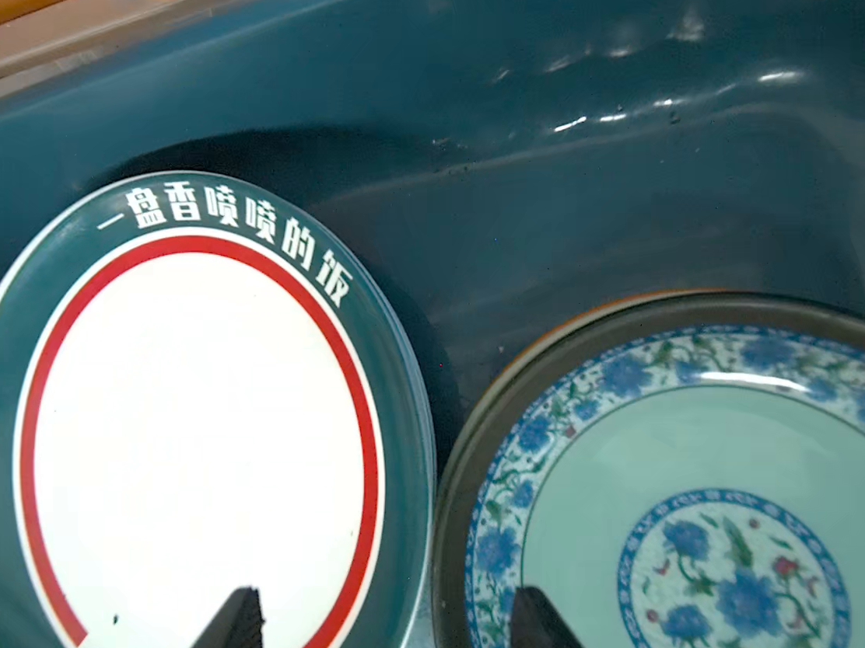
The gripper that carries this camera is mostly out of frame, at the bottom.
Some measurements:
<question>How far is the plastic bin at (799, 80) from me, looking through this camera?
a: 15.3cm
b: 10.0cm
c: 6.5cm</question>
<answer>a: 15.3cm</answer>
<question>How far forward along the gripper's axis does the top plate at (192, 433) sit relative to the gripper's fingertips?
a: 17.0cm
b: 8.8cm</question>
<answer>b: 8.8cm</answer>
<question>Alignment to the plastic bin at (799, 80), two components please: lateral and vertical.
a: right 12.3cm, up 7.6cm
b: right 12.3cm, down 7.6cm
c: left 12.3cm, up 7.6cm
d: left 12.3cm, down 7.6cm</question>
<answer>a: right 12.3cm, up 7.6cm</answer>
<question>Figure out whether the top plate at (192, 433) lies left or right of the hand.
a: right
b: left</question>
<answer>b: left</answer>
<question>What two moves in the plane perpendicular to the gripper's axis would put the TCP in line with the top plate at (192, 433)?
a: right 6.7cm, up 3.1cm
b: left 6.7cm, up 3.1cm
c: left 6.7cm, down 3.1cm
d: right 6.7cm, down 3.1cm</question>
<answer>c: left 6.7cm, down 3.1cm</answer>
